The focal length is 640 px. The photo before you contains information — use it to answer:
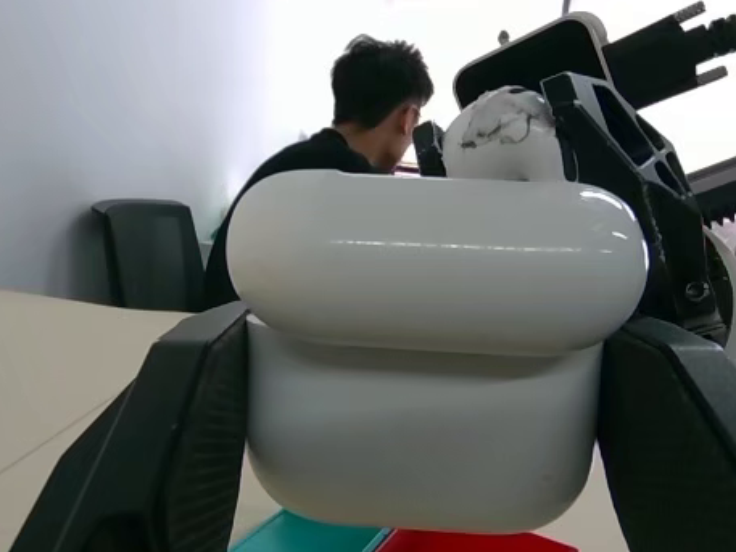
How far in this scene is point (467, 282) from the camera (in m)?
0.076

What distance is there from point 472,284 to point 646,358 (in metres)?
0.024

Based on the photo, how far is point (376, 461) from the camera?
0.283ft

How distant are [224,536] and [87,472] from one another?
0.076 ft

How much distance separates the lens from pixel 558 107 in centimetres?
11.4

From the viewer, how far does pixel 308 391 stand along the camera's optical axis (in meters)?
0.085

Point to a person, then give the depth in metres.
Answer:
(345, 137), 1.133 metres

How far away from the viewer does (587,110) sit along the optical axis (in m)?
0.115

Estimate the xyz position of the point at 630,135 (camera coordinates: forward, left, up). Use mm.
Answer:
(130, -54, 29)

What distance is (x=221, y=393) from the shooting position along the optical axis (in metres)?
0.079

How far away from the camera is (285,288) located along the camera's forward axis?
3.05 inches

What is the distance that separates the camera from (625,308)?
0.078 m

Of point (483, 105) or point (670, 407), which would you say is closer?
point (670, 407)

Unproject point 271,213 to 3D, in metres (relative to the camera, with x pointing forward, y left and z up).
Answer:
(0.080, 0.012, 0.008)

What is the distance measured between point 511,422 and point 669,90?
13.5 cm

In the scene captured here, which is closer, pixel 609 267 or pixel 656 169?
pixel 609 267

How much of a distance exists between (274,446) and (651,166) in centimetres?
9.2
